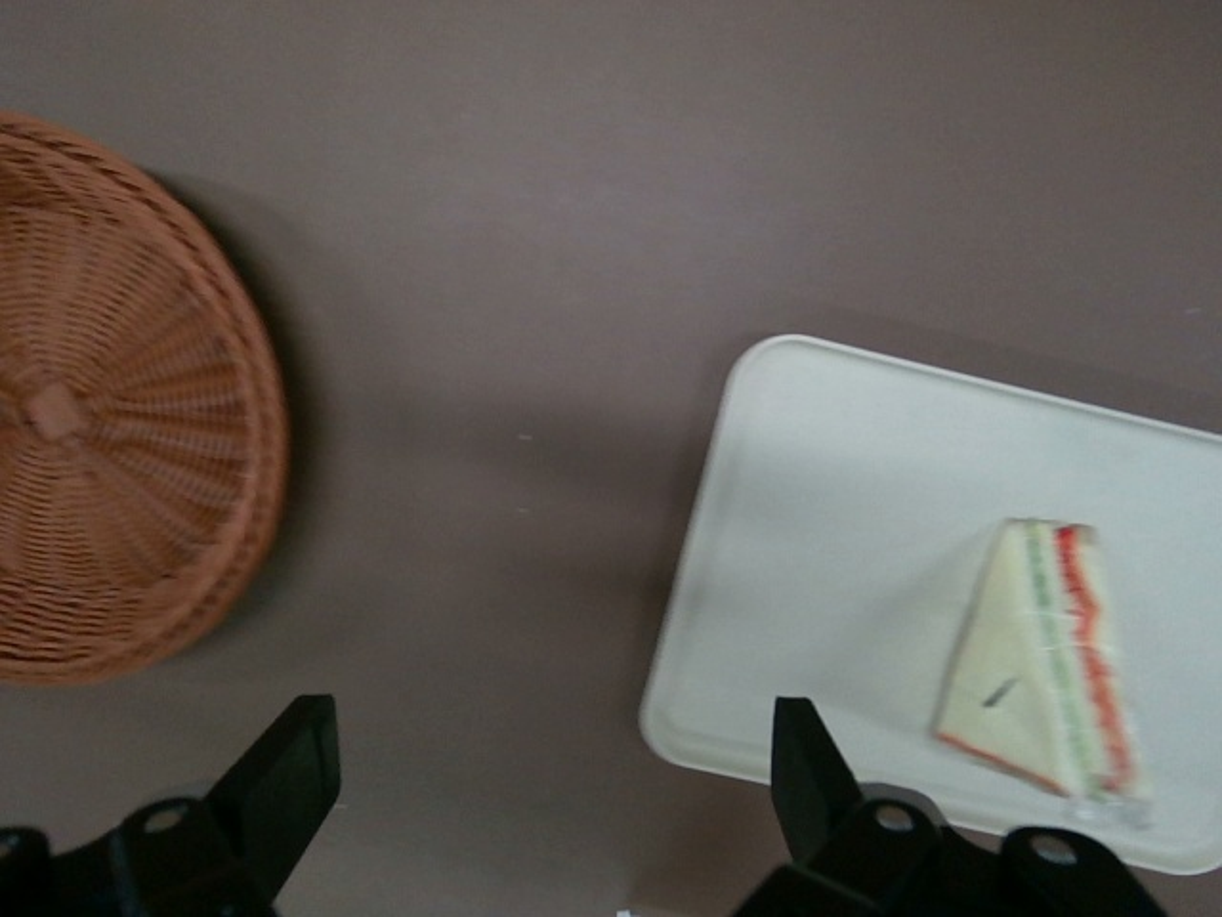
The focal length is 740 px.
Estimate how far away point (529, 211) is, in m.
0.396
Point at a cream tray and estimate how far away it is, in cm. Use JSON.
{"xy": [839, 516], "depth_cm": 42.5}
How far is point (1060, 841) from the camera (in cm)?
9.5
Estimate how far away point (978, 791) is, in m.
0.459
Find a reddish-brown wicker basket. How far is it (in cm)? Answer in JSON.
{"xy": [115, 423], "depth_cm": 41.2}
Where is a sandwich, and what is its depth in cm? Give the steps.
Position in the image: (1039, 660)
Endpoints: (1035, 522), (1035, 784)
Span in pixels = 784 − 522 = 262 px
True span ≈ 14.1 cm
Depth = focal length × true span / span in pixels = 740 × 14.1 / 262 = 39.8 cm
